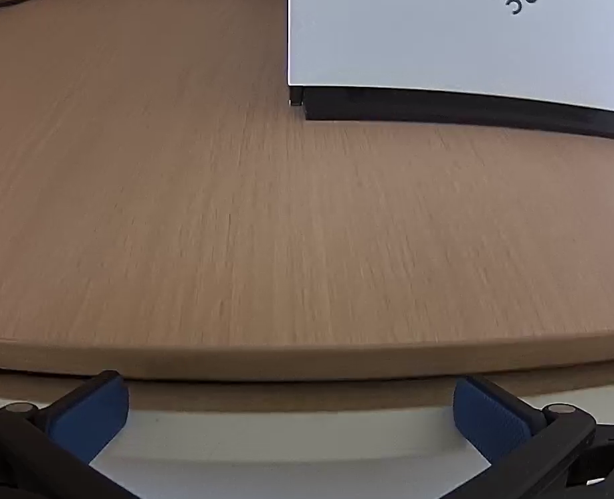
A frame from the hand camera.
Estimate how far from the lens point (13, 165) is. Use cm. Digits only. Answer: 22.3
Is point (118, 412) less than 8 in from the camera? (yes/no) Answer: yes
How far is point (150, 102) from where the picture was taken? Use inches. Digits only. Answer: 10.6
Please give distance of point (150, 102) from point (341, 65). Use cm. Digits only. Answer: 11.3
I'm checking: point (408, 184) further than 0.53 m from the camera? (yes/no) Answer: no
